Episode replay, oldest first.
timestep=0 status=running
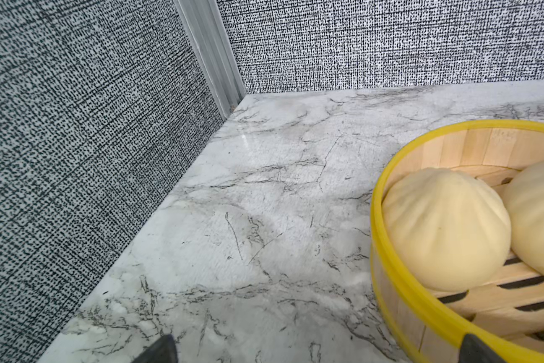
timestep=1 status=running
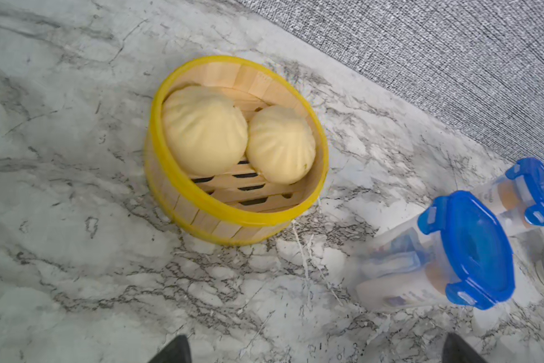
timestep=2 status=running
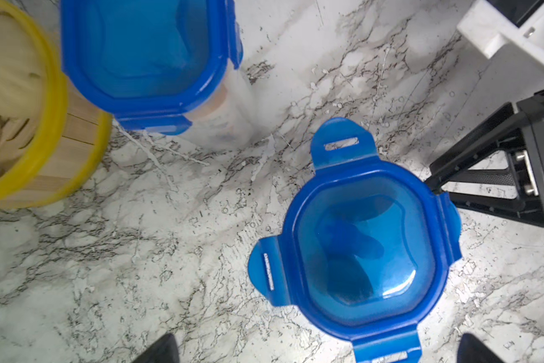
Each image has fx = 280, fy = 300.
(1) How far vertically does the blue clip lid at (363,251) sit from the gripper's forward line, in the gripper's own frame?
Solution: up by 3mm
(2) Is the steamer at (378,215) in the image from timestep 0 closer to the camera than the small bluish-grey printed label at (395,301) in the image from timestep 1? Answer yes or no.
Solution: yes
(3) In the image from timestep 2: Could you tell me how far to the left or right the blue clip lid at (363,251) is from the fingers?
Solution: right by 25mm
